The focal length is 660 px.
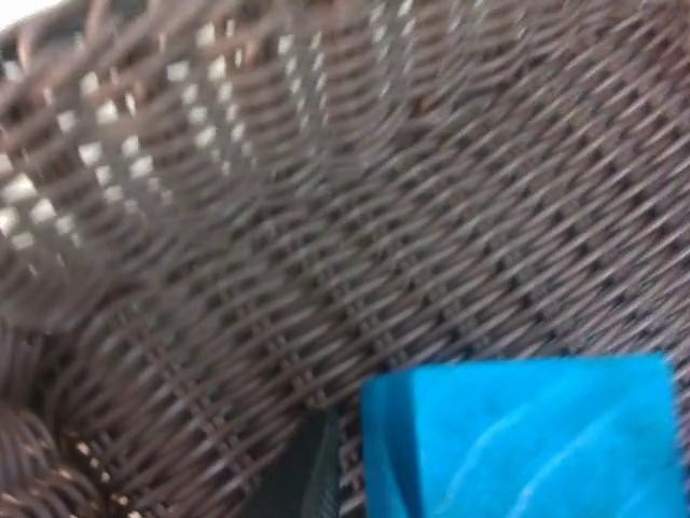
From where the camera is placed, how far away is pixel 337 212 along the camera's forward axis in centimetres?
17.8

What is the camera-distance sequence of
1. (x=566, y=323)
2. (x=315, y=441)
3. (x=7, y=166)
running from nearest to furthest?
(x=315, y=441) → (x=7, y=166) → (x=566, y=323)

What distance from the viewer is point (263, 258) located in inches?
6.75

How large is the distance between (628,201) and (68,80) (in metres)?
0.15

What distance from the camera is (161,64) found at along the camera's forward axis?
0.420 feet

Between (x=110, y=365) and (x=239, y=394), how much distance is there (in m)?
0.03

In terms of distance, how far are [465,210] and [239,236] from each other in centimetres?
6.2

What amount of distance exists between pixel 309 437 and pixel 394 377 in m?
0.03

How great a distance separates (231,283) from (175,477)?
48 mm

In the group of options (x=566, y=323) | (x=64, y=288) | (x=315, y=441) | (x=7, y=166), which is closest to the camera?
(x=315, y=441)

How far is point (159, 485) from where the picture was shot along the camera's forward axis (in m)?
0.15

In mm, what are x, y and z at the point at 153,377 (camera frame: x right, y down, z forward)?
(-47, 25, 160)

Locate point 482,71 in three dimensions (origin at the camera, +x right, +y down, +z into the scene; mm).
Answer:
(38, -56, 188)

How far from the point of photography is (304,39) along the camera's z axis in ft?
0.47

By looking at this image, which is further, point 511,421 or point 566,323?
point 566,323

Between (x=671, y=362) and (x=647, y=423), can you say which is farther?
(x=671, y=362)

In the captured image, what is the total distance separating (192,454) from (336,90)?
9.3 cm

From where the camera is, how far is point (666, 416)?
0.387ft

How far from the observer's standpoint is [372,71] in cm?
16.3

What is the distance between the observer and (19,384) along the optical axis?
14.8cm

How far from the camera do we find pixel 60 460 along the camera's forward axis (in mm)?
147

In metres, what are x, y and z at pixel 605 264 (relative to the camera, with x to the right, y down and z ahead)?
(0.071, -0.002, 0.184)

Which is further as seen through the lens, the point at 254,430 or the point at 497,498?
the point at 254,430
